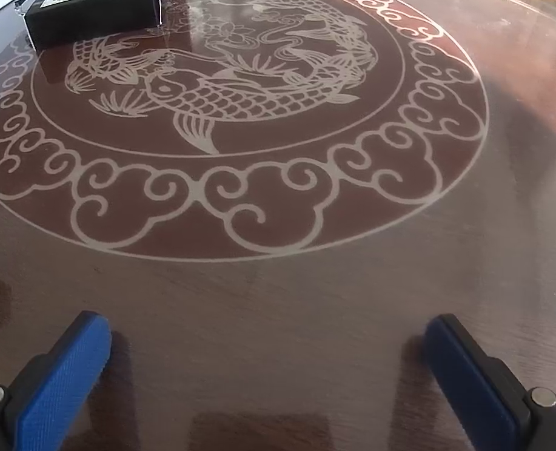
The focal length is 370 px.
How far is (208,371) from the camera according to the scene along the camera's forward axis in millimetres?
111

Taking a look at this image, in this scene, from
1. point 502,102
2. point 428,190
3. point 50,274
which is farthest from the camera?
point 502,102

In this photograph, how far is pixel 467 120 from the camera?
185 millimetres

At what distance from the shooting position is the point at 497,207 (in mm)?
152

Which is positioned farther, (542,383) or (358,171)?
(358,171)

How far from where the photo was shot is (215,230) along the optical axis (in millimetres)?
139

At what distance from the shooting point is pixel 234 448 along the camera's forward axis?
0.098 metres

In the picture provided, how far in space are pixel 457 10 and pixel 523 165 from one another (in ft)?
0.680

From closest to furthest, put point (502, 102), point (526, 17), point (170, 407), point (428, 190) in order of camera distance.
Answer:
point (170, 407) < point (428, 190) < point (502, 102) < point (526, 17)

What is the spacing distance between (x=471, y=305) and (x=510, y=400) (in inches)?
2.54

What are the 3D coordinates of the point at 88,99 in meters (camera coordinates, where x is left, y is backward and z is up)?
(0.107, -0.184, 0.071)

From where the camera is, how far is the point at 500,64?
229mm

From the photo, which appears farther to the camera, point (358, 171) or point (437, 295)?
point (358, 171)

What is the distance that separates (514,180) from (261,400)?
156mm

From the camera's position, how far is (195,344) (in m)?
0.115

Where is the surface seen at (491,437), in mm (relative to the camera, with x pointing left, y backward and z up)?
(-48, -64, -48)

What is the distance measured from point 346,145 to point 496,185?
0.254 feet

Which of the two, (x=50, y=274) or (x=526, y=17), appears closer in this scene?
(x=50, y=274)

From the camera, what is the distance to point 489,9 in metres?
0.299

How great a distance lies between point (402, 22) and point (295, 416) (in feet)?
0.905

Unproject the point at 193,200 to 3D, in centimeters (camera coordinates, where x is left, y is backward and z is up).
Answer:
(3.4, -14.7, 1.0)

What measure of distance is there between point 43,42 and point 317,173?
229mm

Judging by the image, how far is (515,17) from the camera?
29.9 cm
